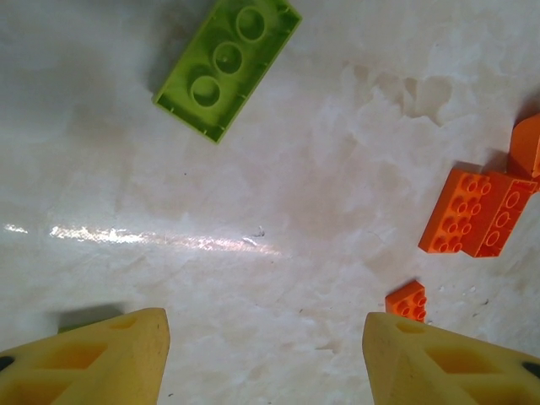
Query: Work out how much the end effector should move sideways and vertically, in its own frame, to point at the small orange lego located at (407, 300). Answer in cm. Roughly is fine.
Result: 11 to the right and 11 down
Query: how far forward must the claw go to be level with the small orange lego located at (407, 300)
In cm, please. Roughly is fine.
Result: 13
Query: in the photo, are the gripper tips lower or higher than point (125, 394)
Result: higher
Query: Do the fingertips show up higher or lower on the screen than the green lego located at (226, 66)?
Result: lower
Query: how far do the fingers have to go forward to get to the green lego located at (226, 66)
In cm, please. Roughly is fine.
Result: 8
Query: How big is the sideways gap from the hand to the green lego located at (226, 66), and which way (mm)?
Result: 17 to the left
